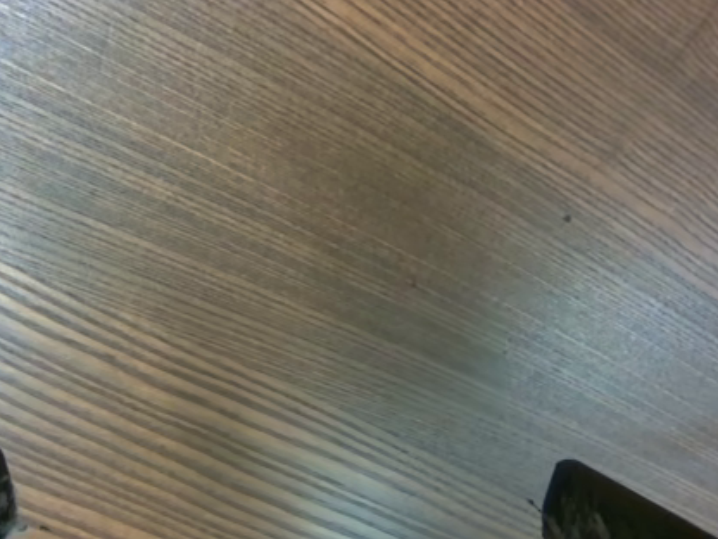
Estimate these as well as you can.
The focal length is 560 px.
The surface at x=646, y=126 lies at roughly 22.6 cm from the camera.
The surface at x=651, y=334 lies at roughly 25.9 cm from the camera.
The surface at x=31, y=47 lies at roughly 16.1 cm from the camera.
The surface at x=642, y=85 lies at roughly 22.0 cm from the camera.
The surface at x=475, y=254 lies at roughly 22.4 cm from the camera.
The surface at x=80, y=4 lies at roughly 16.1 cm from the camera.
